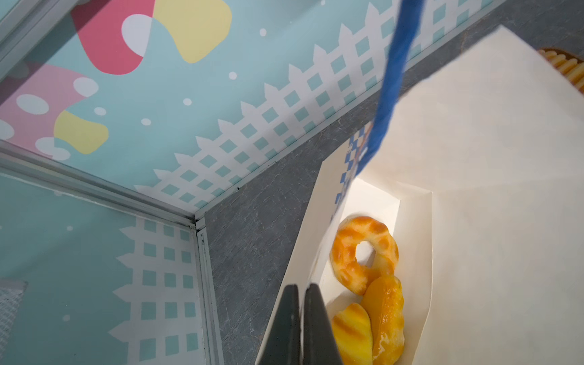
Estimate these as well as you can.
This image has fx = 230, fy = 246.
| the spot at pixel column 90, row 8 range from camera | 0.292 m |
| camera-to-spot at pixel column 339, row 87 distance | 0.512 m |
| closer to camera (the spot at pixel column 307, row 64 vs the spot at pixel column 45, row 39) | the spot at pixel column 45, row 39 |
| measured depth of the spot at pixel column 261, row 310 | 0.443 m |
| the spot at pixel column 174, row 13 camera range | 0.321 m |
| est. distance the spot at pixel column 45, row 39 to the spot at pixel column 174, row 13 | 0.163 m |
